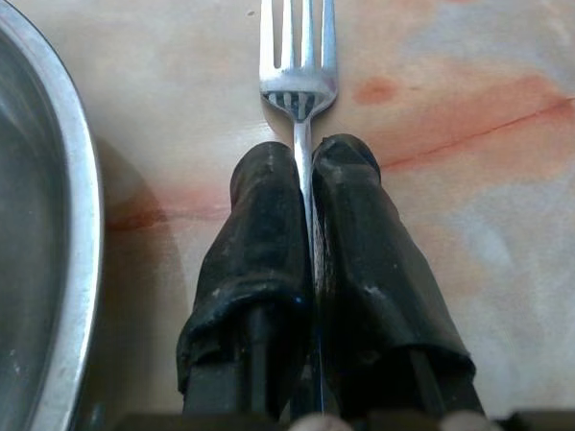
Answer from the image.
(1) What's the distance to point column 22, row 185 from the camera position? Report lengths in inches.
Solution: 3.8 in.
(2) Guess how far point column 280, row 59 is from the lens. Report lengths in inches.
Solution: 4.6 in.
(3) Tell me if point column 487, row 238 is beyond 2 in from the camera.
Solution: Yes.
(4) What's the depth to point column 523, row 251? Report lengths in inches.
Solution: 3.8 in.
